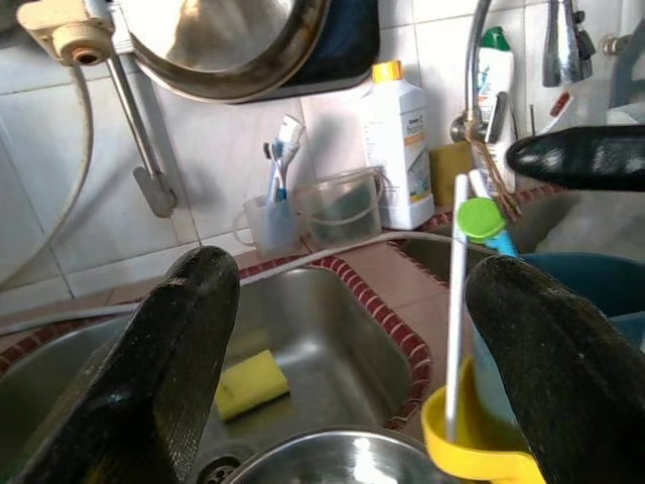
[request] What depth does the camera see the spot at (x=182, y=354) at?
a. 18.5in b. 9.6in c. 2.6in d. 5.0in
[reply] c.
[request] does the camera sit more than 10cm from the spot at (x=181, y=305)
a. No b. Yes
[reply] a.
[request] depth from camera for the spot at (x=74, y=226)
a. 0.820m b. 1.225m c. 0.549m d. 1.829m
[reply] c.
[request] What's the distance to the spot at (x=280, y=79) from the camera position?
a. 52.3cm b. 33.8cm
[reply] a.
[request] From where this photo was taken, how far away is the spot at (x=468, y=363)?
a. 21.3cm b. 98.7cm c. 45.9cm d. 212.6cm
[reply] a.
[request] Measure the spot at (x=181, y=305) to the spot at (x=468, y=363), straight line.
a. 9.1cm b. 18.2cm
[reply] b.
